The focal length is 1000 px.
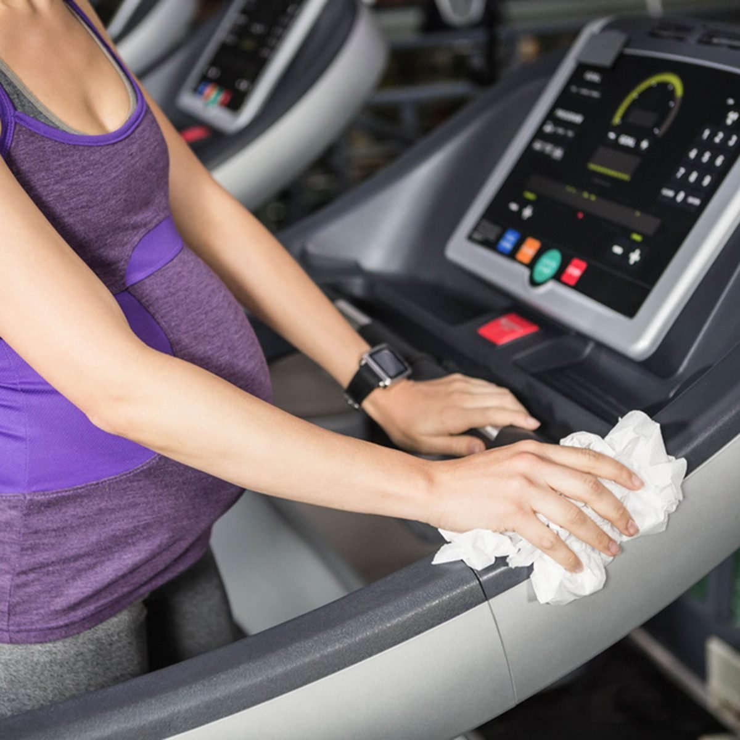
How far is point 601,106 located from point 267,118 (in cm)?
92

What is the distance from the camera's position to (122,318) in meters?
0.78

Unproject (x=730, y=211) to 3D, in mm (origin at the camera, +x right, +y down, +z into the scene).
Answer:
(385, -170, 1063)

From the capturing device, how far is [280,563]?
58.5 inches

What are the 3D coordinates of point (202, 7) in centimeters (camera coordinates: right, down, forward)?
(-87, -188, 518)

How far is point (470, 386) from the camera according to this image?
3.62ft

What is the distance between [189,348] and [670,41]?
2.39ft

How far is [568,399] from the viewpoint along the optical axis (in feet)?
3.59

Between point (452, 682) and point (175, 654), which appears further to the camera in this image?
point (175, 654)

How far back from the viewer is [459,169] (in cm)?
150

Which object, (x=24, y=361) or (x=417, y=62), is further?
(x=417, y=62)

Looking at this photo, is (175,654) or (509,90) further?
(509,90)

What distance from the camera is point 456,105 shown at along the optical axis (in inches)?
178

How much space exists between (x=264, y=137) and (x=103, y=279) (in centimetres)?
118

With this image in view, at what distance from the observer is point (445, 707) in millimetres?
875

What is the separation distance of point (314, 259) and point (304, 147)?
620mm

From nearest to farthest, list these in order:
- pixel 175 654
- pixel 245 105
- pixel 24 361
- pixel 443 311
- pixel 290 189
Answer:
pixel 24 361 < pixel 175 654 < pixel 443 311 < pixel 245 105 < pixel 290 189

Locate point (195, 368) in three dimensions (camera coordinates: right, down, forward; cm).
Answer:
(-14, 0, 79)

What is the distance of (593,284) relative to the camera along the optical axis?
1.18m

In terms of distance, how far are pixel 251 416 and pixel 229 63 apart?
168 centimetres

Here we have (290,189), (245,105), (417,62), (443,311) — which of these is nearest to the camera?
(443,311)

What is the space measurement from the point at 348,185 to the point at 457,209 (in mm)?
1813

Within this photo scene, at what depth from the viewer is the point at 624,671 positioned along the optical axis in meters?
1.82
